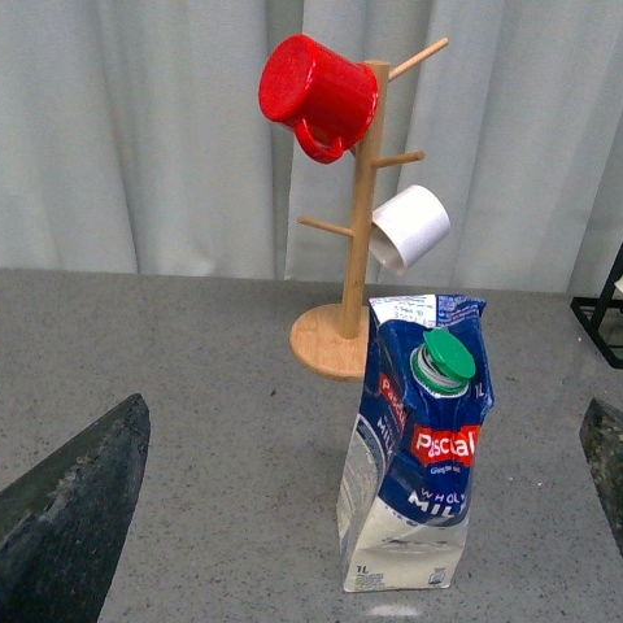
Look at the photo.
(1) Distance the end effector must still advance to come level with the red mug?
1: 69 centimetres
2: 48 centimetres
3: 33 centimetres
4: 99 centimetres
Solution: 3
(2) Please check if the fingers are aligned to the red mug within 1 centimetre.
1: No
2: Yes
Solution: 1
